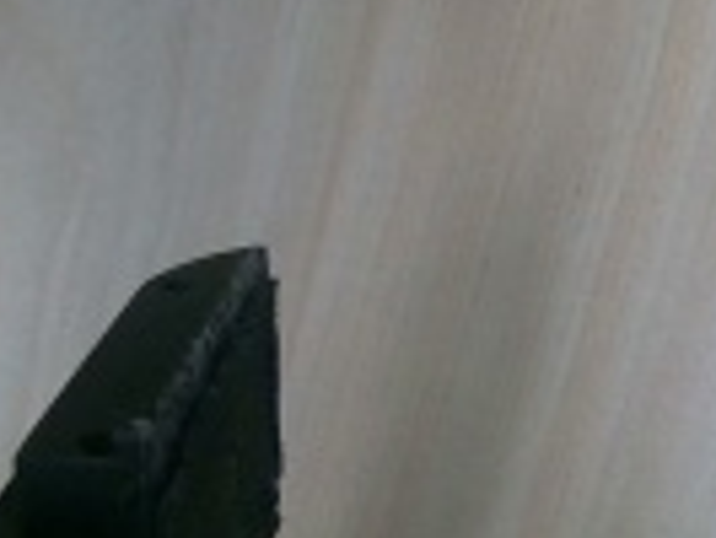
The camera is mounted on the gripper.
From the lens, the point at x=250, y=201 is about 7.8 in away.
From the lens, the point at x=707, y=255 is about 7.4 in away.
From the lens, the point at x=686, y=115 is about 7.4 in away.
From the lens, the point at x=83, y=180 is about 7.9 in away.
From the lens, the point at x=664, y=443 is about 7.5 in away.
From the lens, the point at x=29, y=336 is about 8.0 in away.
